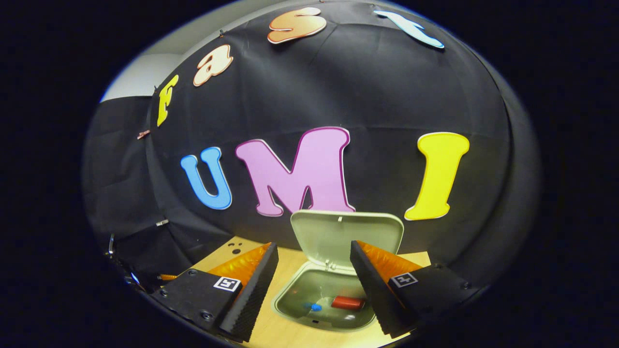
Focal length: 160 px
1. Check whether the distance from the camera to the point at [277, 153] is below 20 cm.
no
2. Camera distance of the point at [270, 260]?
approx. 11.4 cm
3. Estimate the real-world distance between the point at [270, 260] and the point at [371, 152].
approx. 32.0 cm
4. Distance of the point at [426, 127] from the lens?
approx. 26.3 cm
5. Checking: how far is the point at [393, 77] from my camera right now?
approx. 23.8 cm
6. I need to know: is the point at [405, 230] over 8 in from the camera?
yes
